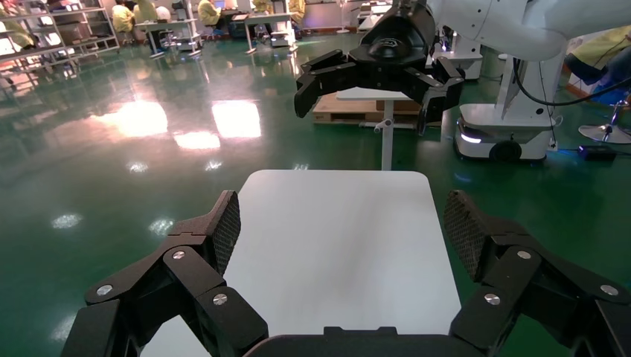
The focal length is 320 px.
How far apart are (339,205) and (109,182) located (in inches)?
78.24

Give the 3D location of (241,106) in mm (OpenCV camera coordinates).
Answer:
(-759, -770, 3284)

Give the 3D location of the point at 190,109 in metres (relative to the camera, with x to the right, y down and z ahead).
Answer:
(-1.278, -0.738, 3.270)

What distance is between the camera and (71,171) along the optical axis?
2.35 metres

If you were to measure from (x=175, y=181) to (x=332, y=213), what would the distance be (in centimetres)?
166.6

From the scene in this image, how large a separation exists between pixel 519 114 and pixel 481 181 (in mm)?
471

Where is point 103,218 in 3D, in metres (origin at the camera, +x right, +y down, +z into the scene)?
(-1.258, 0.212, 1.903)

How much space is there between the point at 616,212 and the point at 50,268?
2862 millimetres

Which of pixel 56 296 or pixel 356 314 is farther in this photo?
pixel 56 296

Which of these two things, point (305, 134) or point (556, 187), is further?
point (305, 134)

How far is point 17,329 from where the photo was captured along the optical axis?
1.32 metres

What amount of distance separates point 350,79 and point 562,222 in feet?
5.74

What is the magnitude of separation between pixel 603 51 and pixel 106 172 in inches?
128.05

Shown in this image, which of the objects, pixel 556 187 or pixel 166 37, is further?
pixel 166 37

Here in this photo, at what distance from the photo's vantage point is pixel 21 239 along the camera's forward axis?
1771 mm

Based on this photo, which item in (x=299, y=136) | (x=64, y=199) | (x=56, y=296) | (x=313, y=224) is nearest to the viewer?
(x=313, y=224)

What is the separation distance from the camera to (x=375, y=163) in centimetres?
231.2

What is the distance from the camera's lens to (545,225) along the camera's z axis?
1574mm

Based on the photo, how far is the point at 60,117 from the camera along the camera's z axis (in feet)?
10.44

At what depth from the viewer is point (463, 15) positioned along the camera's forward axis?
0.50 m

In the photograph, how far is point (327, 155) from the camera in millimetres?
2429

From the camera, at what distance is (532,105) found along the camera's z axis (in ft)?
6.16

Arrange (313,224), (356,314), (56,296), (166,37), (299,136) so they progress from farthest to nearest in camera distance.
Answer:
(166,37)
(299,136)
(56,296)
(313,224)
(356,314)
